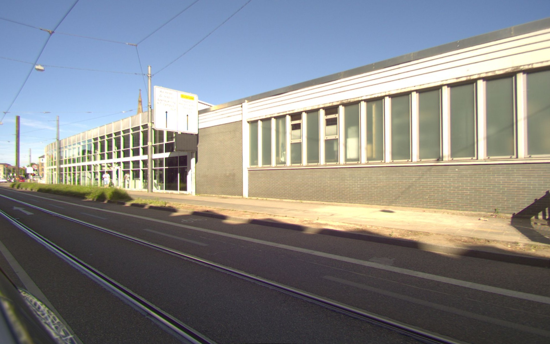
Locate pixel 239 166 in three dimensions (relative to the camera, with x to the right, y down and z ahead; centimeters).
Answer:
(-188, -29, 1742)

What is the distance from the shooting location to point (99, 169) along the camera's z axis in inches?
1319

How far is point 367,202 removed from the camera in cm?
1210

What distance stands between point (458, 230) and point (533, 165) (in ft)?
12.3

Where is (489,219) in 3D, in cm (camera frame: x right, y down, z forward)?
(683, 148, 892)

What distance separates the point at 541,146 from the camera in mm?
8636

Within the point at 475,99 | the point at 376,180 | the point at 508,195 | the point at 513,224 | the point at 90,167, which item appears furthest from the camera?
the point at 90,167

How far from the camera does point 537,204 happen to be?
8.60 meters

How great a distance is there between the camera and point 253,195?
16603 millimetres

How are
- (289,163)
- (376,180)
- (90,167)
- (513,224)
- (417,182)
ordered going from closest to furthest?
(513,224) < (417,182) < (376,180) < (289,163) < (90,167)

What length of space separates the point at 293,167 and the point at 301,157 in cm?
68

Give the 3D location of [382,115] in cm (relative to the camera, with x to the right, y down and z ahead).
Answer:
(462, -224, 1179)

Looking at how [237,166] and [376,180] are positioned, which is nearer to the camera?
[376,180]

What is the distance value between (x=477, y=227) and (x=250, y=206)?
869cm

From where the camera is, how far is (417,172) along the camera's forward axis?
1081 centimetres

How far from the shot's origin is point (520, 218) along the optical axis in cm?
886

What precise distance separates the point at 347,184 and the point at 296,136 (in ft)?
12.1

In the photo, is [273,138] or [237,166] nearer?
[273,138]

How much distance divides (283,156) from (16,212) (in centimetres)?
1271

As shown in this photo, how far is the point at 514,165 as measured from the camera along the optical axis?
8975 mm

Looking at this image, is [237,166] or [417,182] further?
[237,166]

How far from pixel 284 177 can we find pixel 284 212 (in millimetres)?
4022

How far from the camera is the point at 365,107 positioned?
12264mm
